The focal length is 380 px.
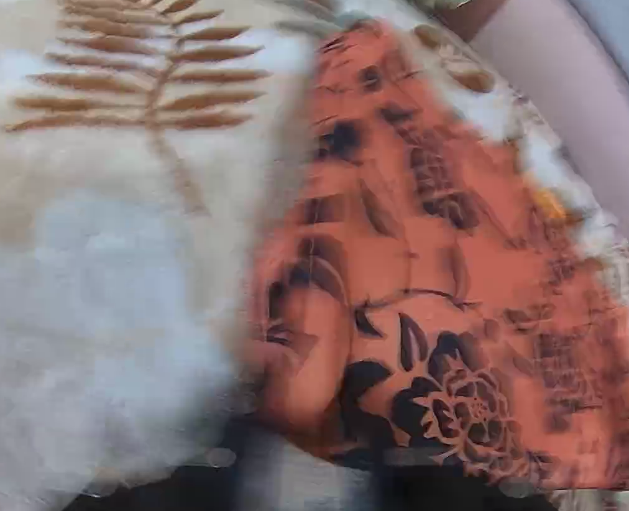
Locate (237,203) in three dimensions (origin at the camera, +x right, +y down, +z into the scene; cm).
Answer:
(-2.8, -1.9, 13.7)

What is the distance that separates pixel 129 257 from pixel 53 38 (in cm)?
12.6

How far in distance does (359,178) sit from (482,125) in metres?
0.279

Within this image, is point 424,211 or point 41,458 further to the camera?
point 424,211

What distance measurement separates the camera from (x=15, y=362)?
0.077 m

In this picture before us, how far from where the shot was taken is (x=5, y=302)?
80 mm

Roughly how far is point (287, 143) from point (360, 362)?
4.09 inches

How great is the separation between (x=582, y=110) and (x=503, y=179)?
48.2 centimetres

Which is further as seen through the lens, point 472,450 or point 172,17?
point 172,17

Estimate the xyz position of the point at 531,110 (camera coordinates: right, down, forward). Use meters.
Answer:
(0.354, -0.243, 0.520)

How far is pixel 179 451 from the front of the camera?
3.67 inches

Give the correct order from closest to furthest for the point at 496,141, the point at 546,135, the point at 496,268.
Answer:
1. the point at 496,268
2. the point at 496,141
3. the point at 546,135

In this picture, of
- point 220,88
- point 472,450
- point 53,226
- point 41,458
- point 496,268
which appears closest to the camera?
point 41,458

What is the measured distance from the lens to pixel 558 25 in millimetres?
459

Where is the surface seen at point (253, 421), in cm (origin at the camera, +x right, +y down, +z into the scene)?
(-1.9, 5.1, 10.9)

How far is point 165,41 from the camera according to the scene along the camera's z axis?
158 mm

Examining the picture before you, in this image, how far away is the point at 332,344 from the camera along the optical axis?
10.7cm

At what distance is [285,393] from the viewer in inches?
3.86

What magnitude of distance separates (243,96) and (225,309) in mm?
106

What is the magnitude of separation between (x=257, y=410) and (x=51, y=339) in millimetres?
65

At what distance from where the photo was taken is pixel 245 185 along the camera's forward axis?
14.3 cm

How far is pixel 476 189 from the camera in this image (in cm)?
21.4

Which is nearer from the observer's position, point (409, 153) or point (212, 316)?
point (212, 316)
